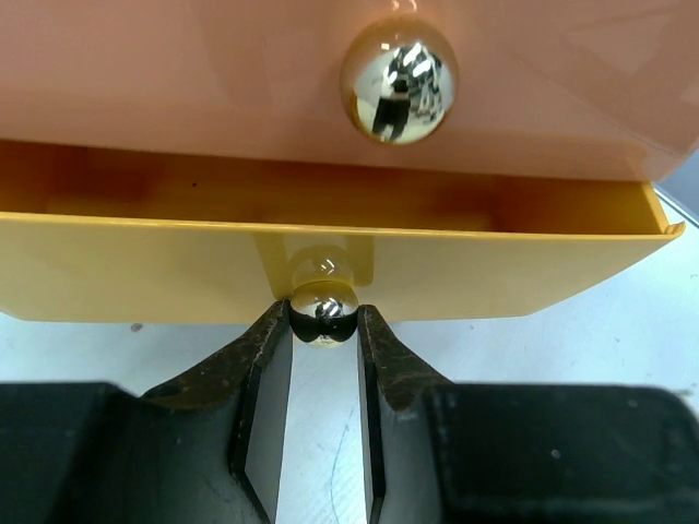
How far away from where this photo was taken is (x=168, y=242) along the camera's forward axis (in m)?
0.112

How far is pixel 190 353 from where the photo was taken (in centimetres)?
25.3

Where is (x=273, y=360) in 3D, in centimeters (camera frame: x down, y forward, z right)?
(2.2, 10.2, -1.6)

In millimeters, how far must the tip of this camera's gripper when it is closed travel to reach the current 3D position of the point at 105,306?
78

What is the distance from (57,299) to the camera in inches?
5.63

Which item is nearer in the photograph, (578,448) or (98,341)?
(578,448)

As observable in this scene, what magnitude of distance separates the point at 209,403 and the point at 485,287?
117mm

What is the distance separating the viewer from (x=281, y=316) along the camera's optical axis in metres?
0.129

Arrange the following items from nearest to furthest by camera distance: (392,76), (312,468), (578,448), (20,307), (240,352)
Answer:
(578,448)
(392,76)
(240,352)
(20,307)
(312,468)

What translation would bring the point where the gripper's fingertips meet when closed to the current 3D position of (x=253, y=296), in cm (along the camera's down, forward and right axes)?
(-0.6, 0.1, -2.5)

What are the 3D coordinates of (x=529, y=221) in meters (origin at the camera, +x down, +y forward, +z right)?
(-0.021, 0.200, 0.088)

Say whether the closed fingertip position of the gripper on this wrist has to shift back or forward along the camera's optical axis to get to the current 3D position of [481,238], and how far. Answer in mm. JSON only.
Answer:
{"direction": "back", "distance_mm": 27}

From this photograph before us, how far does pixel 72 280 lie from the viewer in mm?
129

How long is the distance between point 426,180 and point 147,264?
144 millimetres

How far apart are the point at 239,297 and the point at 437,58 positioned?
10.4cm

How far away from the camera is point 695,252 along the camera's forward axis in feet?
1.225

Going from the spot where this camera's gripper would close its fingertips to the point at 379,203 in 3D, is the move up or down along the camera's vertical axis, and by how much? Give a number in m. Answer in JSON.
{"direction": "up", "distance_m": 0.047}

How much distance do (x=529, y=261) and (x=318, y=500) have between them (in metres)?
0.180

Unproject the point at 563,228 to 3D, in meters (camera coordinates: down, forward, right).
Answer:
(-0.016, 0.177, 0.092)

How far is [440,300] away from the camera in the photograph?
165 millimetres

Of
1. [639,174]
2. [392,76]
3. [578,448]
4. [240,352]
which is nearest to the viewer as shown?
[578,448]

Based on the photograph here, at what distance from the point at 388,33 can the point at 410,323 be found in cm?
23.8

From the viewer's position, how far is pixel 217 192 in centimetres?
19.0

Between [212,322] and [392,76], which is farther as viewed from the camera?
[212,322]

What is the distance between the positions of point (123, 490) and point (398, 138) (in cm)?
6.7

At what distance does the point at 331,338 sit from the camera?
138 mm
